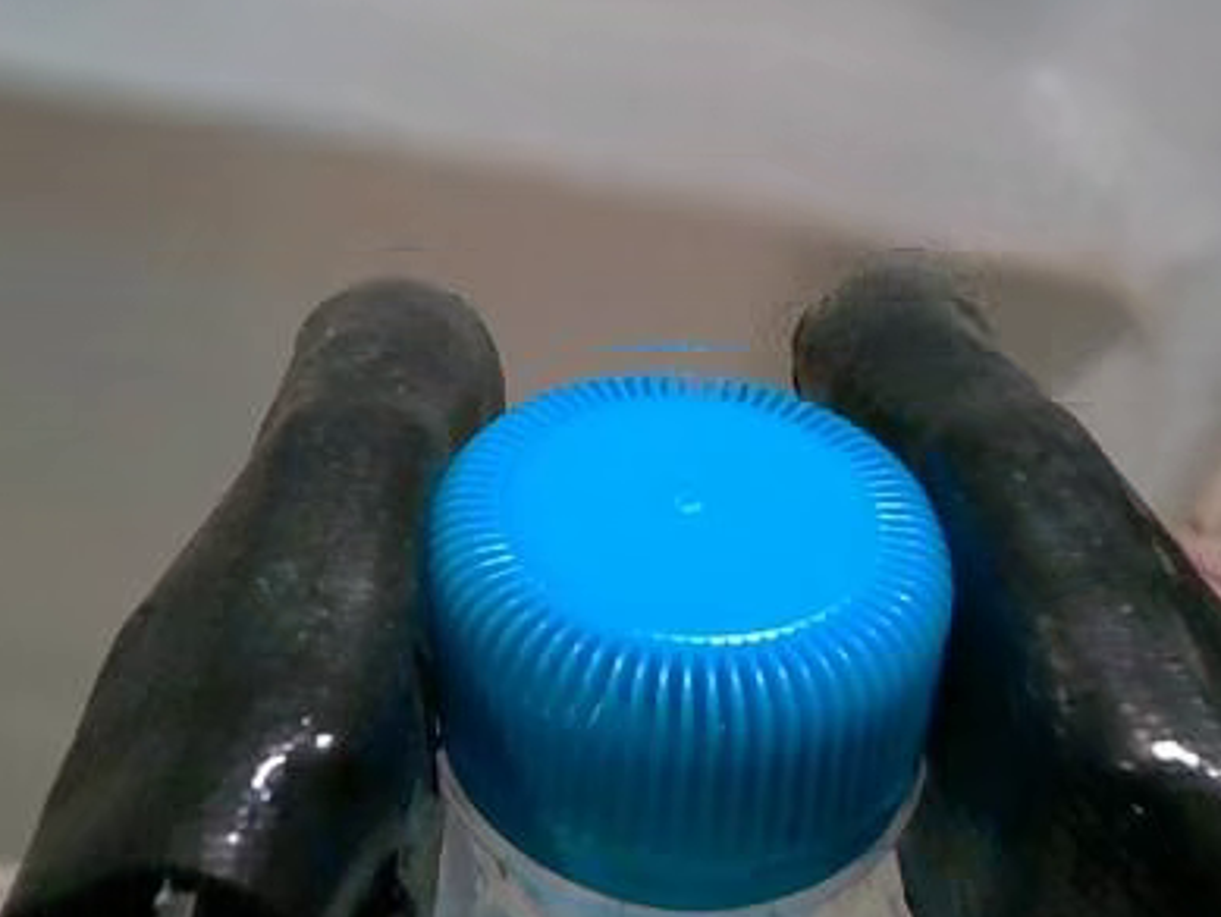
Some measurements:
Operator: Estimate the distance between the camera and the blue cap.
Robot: 2.5 inches
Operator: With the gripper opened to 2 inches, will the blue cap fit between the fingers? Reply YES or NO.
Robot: YES
